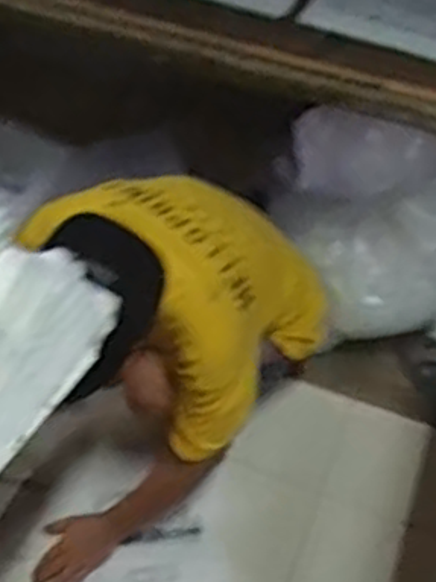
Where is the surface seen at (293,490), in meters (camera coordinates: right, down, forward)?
(0.144, 0.380, 1.724)

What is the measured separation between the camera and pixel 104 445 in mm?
1751

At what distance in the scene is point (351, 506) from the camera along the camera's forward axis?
169.6 cm

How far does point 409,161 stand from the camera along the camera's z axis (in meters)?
1.705

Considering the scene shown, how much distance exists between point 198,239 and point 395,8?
0.507 meters

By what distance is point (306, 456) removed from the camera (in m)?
1.768

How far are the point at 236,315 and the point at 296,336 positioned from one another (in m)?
0.296

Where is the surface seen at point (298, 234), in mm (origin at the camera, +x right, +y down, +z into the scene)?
(175, -122, 1975)

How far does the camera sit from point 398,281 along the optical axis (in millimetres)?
1778

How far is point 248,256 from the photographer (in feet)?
4.692

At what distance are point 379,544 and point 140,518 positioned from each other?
1.431 ft

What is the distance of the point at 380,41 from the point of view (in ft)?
5.020

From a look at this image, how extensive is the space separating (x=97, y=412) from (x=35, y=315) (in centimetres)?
92.1

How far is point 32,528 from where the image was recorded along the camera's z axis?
166.7 centimetres

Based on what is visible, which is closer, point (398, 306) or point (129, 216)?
point (129, 216)

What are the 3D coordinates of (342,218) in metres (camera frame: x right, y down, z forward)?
(0.254, -0.149, 1.862)

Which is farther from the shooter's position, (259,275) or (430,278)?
(430,278)

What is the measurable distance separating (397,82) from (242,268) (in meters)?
0.485

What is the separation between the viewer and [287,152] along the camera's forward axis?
87.99 inches

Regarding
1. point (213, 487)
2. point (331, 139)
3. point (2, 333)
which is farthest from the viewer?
point (331, 139)

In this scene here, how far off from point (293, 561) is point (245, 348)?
1.506 ft

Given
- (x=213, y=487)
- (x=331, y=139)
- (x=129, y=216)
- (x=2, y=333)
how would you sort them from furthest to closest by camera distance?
(x=331, y=139)
(x=213, y=487)
(x=129, y=216)
(x=2, y=333)
